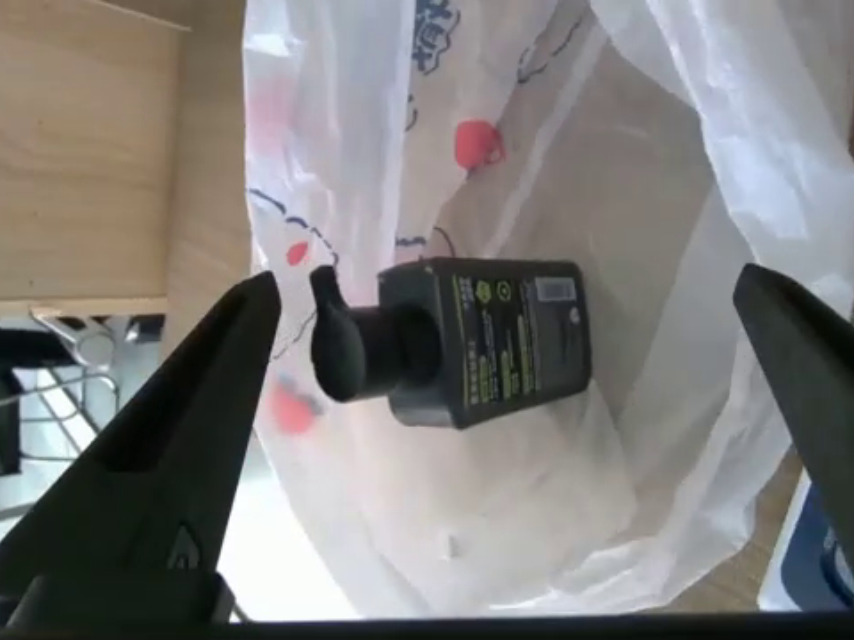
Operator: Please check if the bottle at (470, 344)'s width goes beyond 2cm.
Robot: yes
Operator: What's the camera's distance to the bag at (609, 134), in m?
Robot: 0.262m or so.
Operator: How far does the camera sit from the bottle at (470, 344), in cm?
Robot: Roughly 21.1cm from the viewpoint.
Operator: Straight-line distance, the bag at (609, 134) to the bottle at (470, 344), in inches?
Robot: Best guess: 4.9in.
